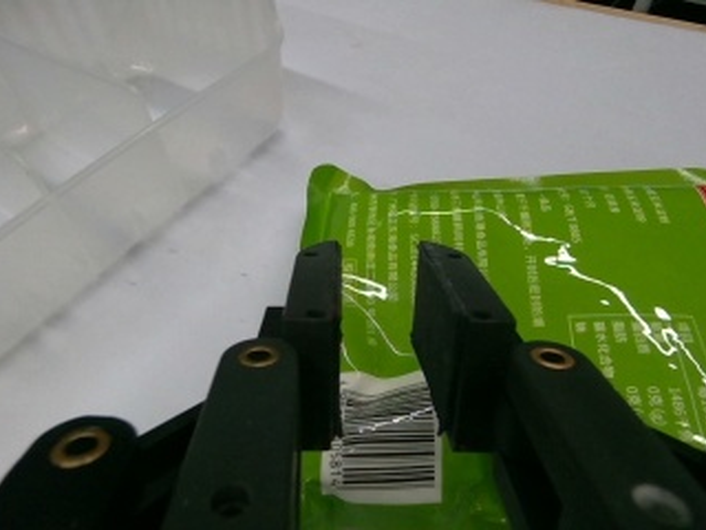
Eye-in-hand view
the point at column 215, row 206/the point at column 294, row 40 farther from lens: The point at column 294, row 40
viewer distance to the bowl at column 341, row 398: Bowl not visible
farther of the packet at column 576, row 274 and the point at column 398, row 138: The point at column 398, row 138
tray in view: Yes
the point at column 146, row 89 to the point at column 371, row 431 straight line: 0.26 metres
